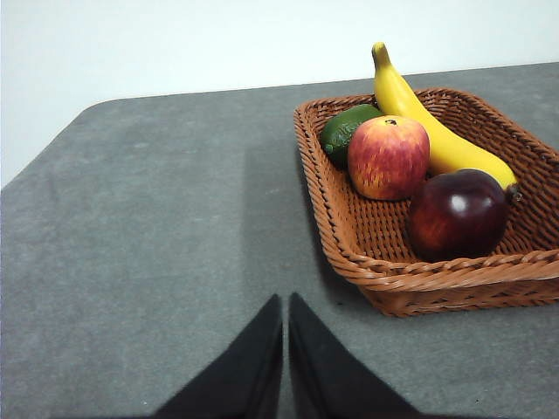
[request] How far should the yellow banana seen at (452, 153) move left/right, up/down and forward/back, in the camera's frame, to reach where the red-orange apple seen at (389, 144) is?
A. right: 62 mm, then up: 3 mm, then back: 28 mm
B. left: 62 mm, then up: 3 mm, then back: 28 mm
[reply] B. left: 62 mm, then up: 3 mm, then back: 28 mm
[request] select one, left or right: which side of the dark maroon plum is the brown wicker basket seen at (363, 239) on in the picture?
A. right
B. left
[reply] B. left
[request] Suppose the fingers open to 100 mm. Is the red-orange apple too wide to slip between them?
A. No
B. Yes
[reply] A. No
[request] Vertically in the frame, which direction is the red-orange apple from the dark maroon plum: down or up?
A. up
B. down
[reply] A. up
